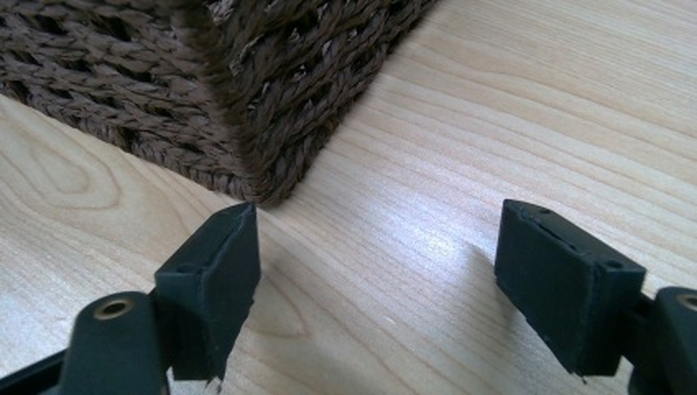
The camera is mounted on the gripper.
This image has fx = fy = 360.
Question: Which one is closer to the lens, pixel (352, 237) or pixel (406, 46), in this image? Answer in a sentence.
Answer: Pixel (352, 237) is in front.

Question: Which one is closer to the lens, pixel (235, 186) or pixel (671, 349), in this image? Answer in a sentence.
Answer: Pixel (671, 349) is in front.

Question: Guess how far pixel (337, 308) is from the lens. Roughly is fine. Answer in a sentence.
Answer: The depth is 4 inches.

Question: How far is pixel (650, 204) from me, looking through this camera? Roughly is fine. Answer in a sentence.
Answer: I'd estimate 5 inches.

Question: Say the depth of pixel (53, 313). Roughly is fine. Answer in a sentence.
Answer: The camera is 4 inches from pixel (53, 313).

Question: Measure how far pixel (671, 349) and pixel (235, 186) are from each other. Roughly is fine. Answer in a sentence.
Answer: I get 4 inches.

